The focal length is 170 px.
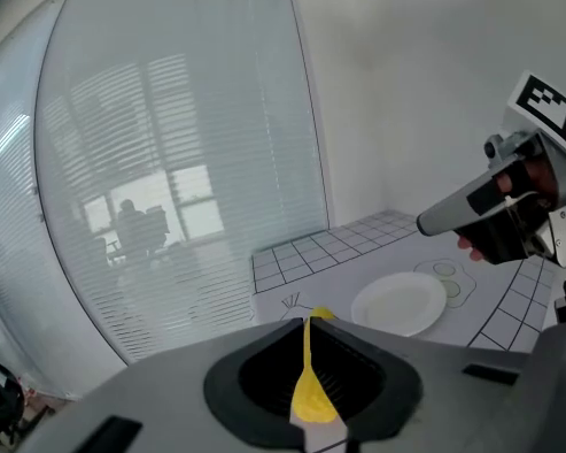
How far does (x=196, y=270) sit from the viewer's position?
22.40 inches

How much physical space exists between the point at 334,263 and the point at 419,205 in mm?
414

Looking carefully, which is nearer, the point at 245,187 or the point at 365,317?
the point at 365,317

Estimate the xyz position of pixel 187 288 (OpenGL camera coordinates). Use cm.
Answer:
(-34.8, -21.7, -57.4)

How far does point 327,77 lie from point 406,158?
1.331ft

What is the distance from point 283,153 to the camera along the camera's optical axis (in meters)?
0.552

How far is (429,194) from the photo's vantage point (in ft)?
1.499

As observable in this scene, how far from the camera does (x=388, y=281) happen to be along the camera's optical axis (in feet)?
0.893

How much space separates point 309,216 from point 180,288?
1.752 feet

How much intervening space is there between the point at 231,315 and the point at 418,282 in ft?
2.124

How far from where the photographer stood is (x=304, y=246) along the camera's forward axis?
1.744ft

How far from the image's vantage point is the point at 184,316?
1.941 ft

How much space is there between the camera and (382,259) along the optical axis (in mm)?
362

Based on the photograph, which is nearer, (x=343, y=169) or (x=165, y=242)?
(x=165, y=242)

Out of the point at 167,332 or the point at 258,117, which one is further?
the point at 167,332

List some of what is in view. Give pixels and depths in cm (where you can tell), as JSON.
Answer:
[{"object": "cob", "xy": [312, 378]}, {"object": "plate", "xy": [398, 301], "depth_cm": 23.1}]

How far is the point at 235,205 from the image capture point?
557 mm

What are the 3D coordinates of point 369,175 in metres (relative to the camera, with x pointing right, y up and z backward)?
(0.329, 0.203, -0.609)
